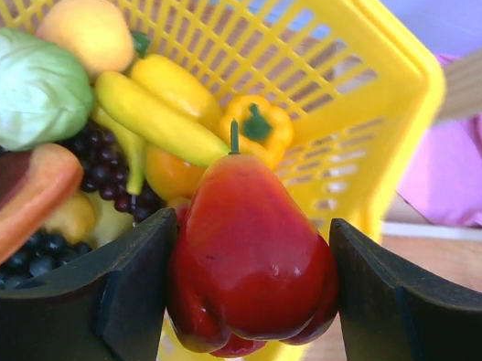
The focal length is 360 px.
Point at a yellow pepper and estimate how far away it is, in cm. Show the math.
Location: (266, 134)
Edges: (226, 109), (288, 145)
Apparent span = sqrt((288 - 226)^2 + (145 - 109)^2) = 72 px
True span ≈ 6.8 cm
Depth = focal length * true span / apparent span = 360 * 6.8 / 72 = 34.0 cm
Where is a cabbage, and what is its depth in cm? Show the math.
Location: (25, 95)
Edges: (25, 33), (25, 149)
Apparent span = 149 - 33 = 116 px
True span ≈ 8.7 cm
Depth = focal length * true span / apparent span = 360 * 8.7 / 116 = 27.0 cm
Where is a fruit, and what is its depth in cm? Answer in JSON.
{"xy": [86, 25], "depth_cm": 31.5}
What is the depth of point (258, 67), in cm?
33.2
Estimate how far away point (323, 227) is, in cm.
22.8
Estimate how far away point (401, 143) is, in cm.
22.1
